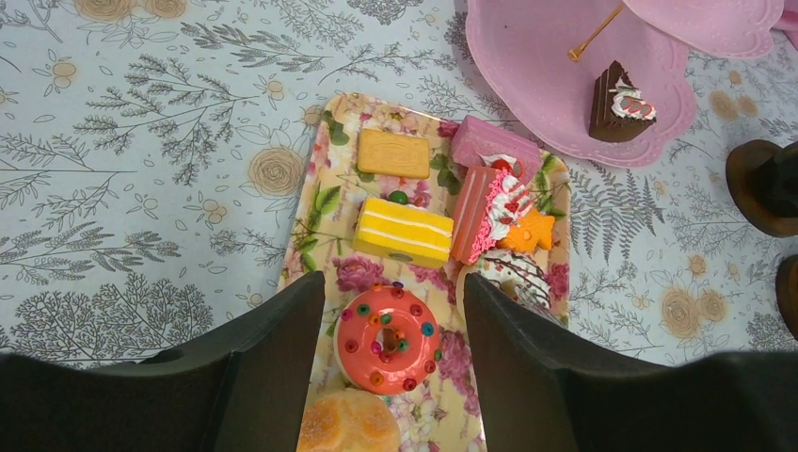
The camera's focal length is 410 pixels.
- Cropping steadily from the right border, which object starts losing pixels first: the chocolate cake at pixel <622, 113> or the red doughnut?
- The chocolate cake.
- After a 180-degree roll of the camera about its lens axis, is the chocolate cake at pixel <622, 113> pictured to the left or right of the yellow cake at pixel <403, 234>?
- Left.
